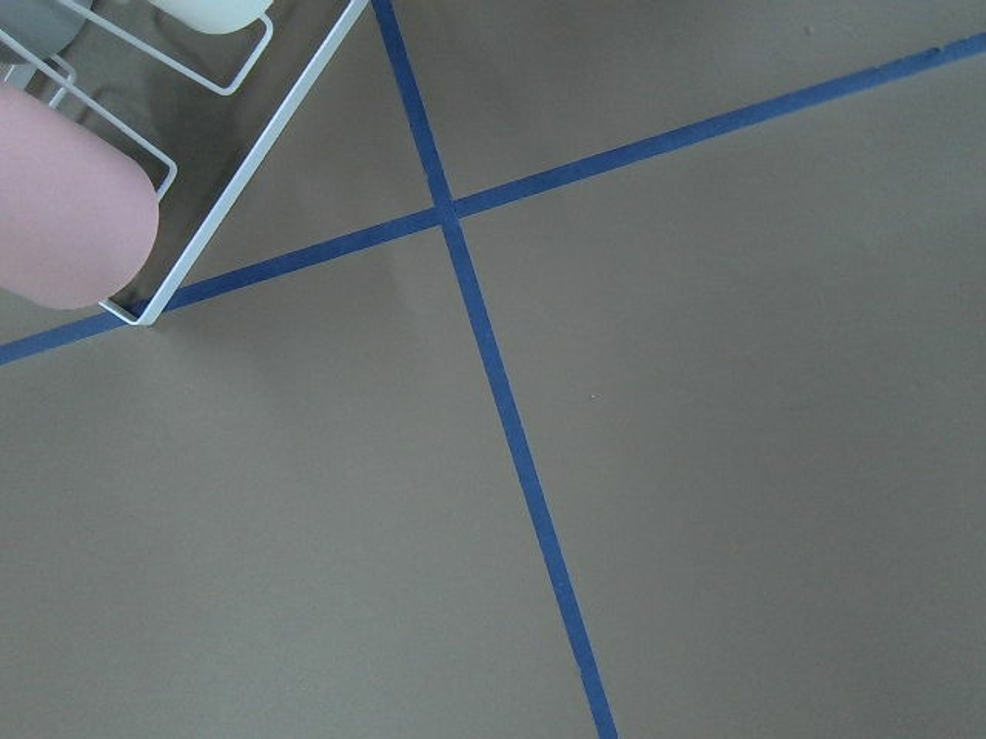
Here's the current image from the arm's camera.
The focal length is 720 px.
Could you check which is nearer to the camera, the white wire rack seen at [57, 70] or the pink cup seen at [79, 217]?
The pink cup.

